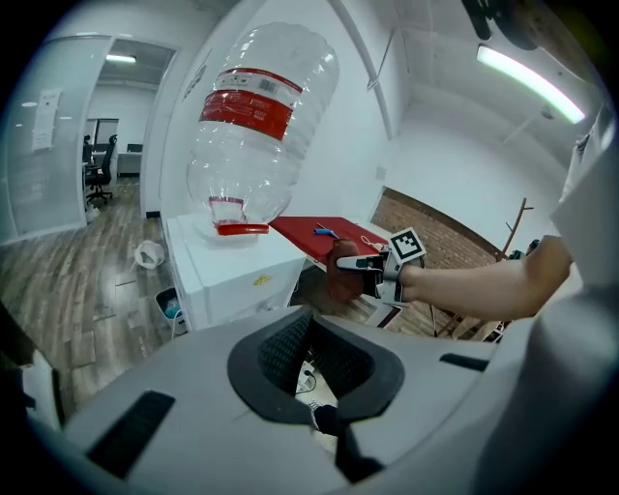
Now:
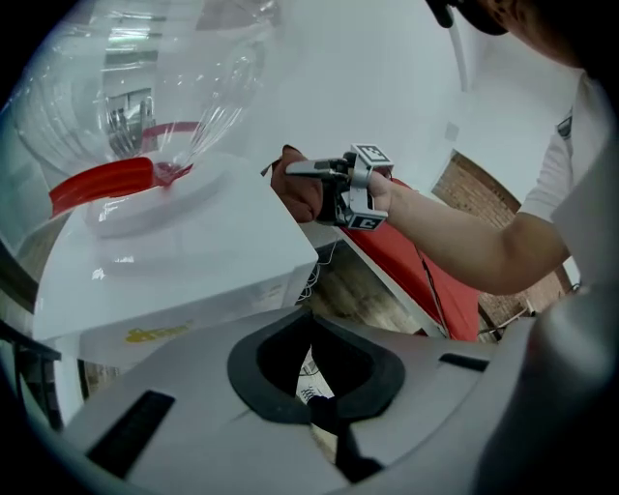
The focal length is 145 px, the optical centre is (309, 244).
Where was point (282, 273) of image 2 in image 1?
[298, 258]
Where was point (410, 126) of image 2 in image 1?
[346, 178]
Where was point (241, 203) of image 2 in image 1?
[275, 239]
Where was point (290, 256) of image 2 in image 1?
[298, 254]
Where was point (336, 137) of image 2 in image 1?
[295, 195]
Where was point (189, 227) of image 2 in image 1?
[266, 246]
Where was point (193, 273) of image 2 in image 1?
[276, 257]
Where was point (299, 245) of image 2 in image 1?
[299, 252]
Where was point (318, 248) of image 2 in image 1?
hidden
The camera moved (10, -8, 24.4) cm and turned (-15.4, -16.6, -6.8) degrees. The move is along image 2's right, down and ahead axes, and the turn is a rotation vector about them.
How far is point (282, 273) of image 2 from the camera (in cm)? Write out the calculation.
Same point in image 1: (298, 258)
Lens distortion: small
Without the rotation = (298, 258) rotated by (15.4, 16.6, 6.8) degrees = (342, 220)
Shift in x = 342 - 282 = 60 px
Pixels from centre = 342 - 309 = 33 px
Depth = (focal length · move right - pixels from centre · move ahead) / shift = (145 · 10 - 33 · 24.4) / 60 = (1450 - 805.2) / 60 = 644.8 / 60 = 10.7 cm
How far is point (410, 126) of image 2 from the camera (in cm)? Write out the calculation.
Same point in image 1: (346, 178)
Lens distortion: too large to triangulate
Estimated depth ≈ 70.4 cm
